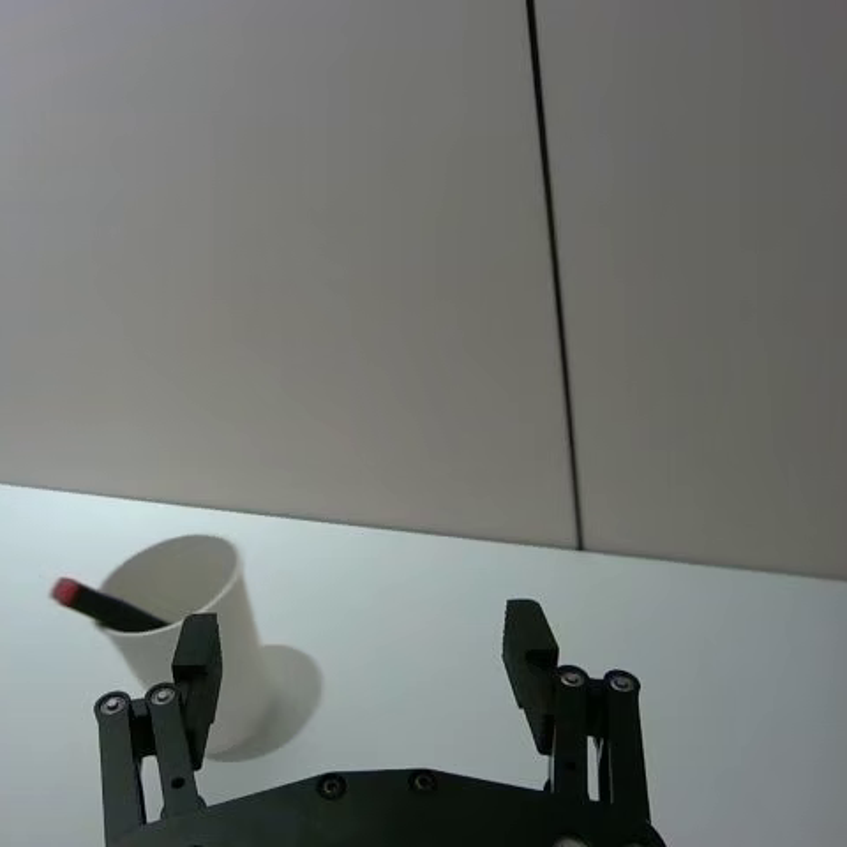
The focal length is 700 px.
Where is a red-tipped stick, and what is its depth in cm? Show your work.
Position in the image: (94, 600)
Edges: (51, 588), (152, 630)
Size in the image = sqrt((152 - 51)^2 + (630 - 588)^2) = 109 px
True size ≈ 5.9 cm
Distance from the camera = focal length * true size / size in the image = 700 * 5.9 / 109 = 37.9 cm
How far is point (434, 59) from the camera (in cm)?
38.1
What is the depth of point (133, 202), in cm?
53.0
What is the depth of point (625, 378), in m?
0.424
